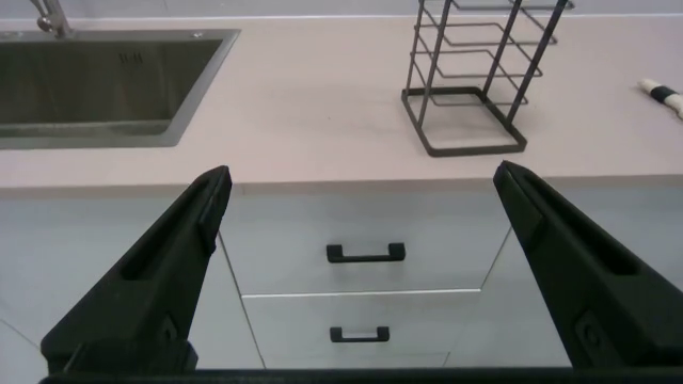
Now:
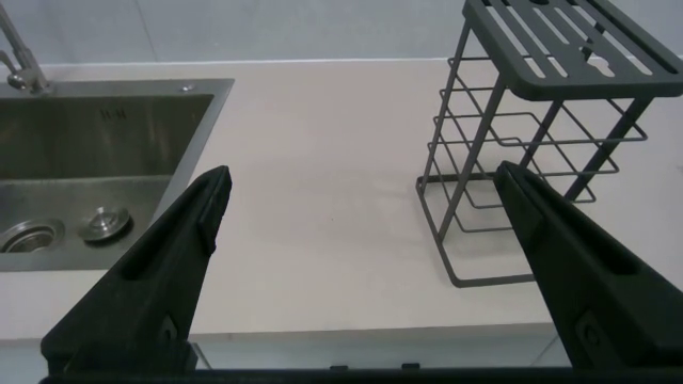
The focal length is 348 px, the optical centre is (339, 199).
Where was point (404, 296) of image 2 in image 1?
[388, 161]
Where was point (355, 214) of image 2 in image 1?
[347, 112]
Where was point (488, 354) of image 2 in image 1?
[459, 217]
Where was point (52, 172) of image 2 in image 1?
[71, 114]
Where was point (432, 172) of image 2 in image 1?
[411, 86]
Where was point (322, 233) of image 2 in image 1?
[319, 122]
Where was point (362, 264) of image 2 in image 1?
[352, 141]
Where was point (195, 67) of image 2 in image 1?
[205, 22]
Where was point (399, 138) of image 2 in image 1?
[386, 67]
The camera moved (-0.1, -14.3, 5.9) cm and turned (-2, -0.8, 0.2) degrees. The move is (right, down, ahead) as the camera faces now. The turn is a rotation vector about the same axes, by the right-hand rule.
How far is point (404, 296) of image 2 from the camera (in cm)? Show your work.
Match in image 1: (388, 161)
Lens distortion: small
Corrected for the turn = (388, 161) rotated by (2, 0.8, -0.2) degrees = (393, 148)
Parallax in y = 148 - 296 = -148 px
Pixels from centre = 148 - 199 = -51 px
Depth = (focal length * move down - pixels from centre * move ahead) / parallax = (348 * (-14.3) - (-51) * 5.9) / (-148) = (-4976.4 - (-300.9)) / (-148) = -4675.5 / (-148) = 31.6 cm
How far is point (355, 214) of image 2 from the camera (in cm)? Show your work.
Match in image 1: (347, 112)
Lens distortion: small
Corrected for the turn = (347, 112) rotated by (2, 0.8, -0.2) degrees = (352, 99)
Parallax in y = 99 - 214 = -115 px
Pixels from centre = 99 - 199 = -100 px
Depth = (focal length * move down - pixels from centre * move ahead) / parallax = (348 * (-14.3) - (-100) * 5.9) / (-115) = (-4976.4 - (-590)) / (-115) = -4386.4 / (-115) = 38.1 cm
